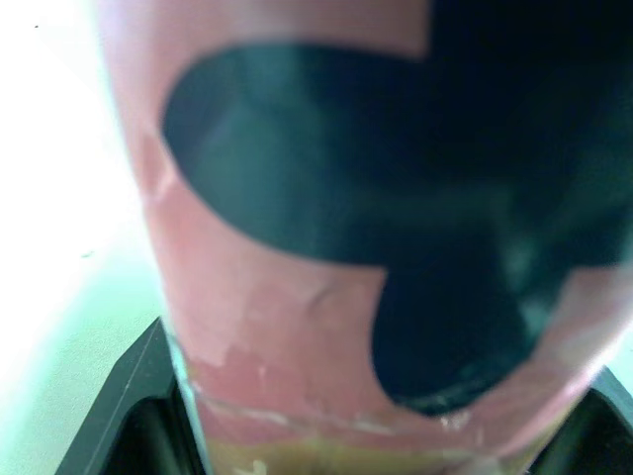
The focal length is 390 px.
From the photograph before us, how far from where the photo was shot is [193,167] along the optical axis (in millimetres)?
76

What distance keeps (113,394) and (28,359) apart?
0.224 ft

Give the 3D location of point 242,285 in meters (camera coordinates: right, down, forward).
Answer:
(-0.013, 0.009, 0.069)

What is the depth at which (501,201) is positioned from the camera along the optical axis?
0.217 feet

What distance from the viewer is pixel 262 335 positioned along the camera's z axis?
0.06 meters

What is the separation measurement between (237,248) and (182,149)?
24mm

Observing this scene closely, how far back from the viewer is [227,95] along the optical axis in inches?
2.71

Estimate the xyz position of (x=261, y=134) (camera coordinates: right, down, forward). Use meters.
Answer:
(-0.010, -0.018, 0.068)

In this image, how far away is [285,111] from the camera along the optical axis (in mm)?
65

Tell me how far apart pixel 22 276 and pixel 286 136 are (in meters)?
0.11

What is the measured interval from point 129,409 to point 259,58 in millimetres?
59

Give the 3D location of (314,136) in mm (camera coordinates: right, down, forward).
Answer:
(-1, -17, 65)

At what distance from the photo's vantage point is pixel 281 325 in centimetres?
6.3

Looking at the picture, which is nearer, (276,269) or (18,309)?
(276,269)

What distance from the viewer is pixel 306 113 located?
6.4cm

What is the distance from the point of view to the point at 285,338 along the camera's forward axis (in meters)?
0.06

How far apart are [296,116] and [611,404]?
0.07 m

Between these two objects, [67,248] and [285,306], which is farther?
[67,248]

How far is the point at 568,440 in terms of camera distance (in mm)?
62
